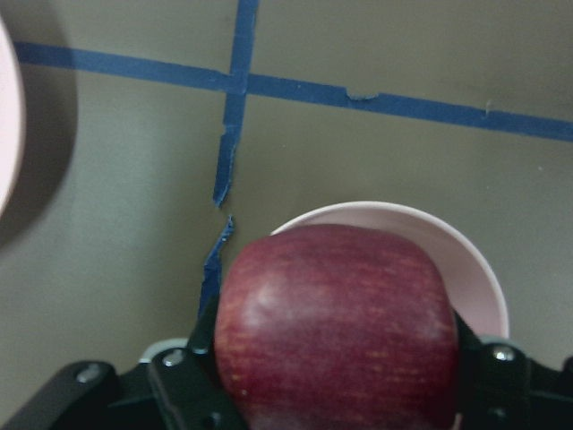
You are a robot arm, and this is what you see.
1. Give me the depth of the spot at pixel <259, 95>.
About 8.3 in.
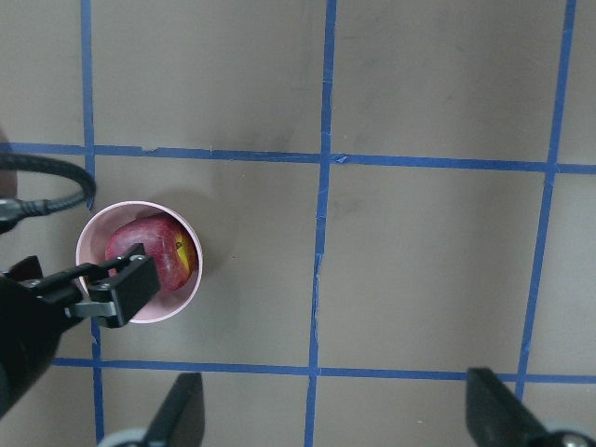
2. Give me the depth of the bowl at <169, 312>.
About 16.4 in.
